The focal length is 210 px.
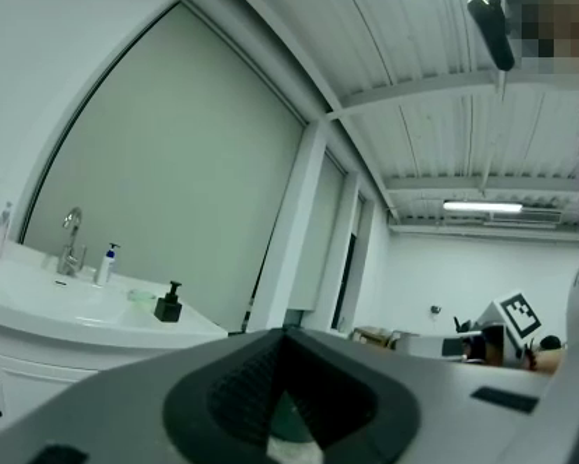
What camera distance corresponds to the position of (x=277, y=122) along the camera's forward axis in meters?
1.706

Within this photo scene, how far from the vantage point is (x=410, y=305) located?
3.403m

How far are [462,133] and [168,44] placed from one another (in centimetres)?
274.7

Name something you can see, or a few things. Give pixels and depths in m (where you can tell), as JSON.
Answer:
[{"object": "black soap dispenser", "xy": [167, 305], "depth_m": 0.625}, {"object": "faucet", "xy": [72, 242]}]

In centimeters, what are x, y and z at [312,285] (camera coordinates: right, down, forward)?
(25.4, 59.4, 228.3)

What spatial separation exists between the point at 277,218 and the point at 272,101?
3.358 feet

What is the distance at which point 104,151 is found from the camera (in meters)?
0.796

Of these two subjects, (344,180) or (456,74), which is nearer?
(456,74)

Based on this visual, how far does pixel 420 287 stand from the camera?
3.412m

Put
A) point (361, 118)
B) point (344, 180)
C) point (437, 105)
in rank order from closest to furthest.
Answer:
point (437, 105)
point (361, 118)
point (344, 180)

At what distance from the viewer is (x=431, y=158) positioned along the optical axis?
2320 mm

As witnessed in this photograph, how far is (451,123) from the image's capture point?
1.738m

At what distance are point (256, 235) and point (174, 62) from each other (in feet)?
4.363

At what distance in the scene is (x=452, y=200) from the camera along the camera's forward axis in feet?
8.339

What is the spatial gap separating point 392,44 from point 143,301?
2298 mm

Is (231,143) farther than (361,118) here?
No

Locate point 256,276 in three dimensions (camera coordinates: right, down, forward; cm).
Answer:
(-26.6, 35.8, 168.1)

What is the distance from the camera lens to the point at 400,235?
3.889 m
